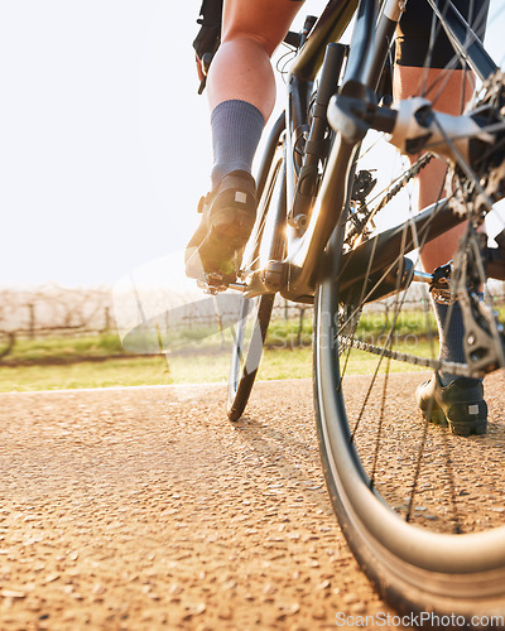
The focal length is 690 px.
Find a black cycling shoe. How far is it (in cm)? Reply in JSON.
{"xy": [222, 230], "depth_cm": 119.2}
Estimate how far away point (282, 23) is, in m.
1.25
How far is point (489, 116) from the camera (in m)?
0.74
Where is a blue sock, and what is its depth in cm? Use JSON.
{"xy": [234, 138], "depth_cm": 125.6}
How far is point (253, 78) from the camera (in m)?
1.27
